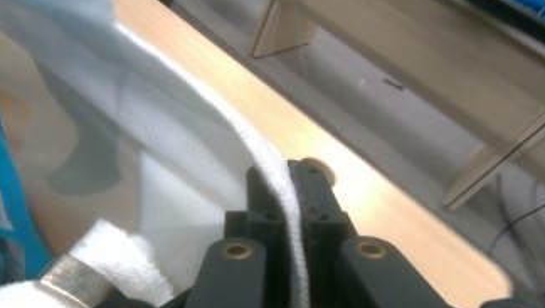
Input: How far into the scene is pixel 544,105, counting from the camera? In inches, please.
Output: 52.2 inches
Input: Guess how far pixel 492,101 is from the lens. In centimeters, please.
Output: 140.6 centimeters
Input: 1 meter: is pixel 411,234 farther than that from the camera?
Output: nope
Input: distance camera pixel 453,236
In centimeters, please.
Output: 47.0 centimeters
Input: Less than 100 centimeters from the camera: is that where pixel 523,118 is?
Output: nope
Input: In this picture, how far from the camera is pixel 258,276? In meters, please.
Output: 0.063 meters
